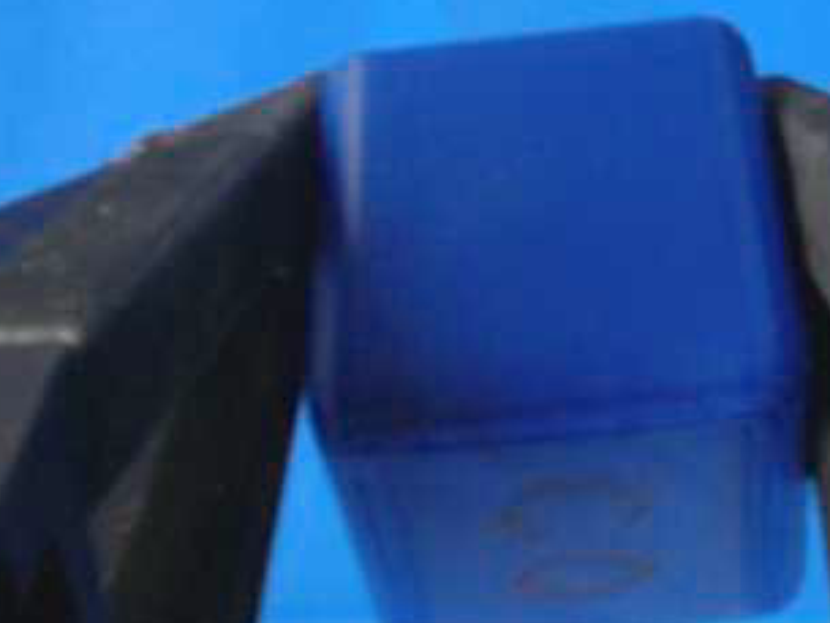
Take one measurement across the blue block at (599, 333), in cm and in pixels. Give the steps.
True size ≈ 3.6 cm
Endpoints: (310, 364), (797, 312)
Size in the image = sqrt((797 - 310)^2 + (364 - 312)^2) = 490 px
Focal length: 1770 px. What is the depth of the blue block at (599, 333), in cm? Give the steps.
Distance = focal length * true size / size in the image = 1770 * 3.6 / 490 = 13.0 cm
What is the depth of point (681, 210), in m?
0.14
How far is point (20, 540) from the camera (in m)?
0.09
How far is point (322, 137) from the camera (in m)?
0.15
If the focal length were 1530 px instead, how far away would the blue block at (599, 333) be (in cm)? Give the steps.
Distance = focal length * true size / size in the image = 1530 * 3.6 / 490 = 11.2 cm
